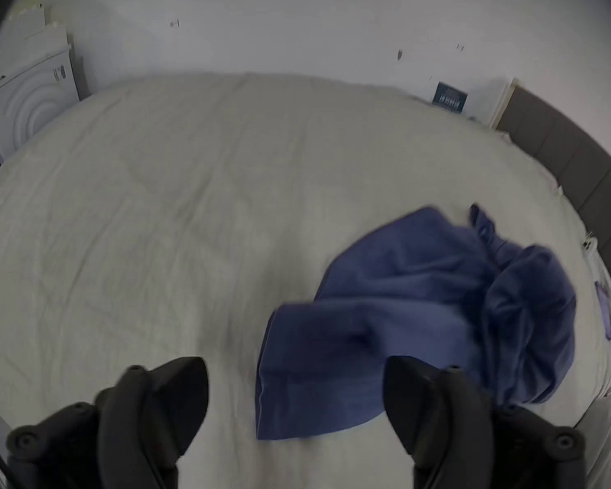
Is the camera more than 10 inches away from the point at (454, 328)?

No.

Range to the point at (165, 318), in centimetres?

16.1 centimetres.

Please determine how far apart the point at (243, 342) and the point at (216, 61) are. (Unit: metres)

1.113 metres.

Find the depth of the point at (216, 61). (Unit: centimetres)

76.1 centimetres.

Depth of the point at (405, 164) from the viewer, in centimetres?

35.8 centimetres.

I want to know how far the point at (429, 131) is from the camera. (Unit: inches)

19.6 inches.

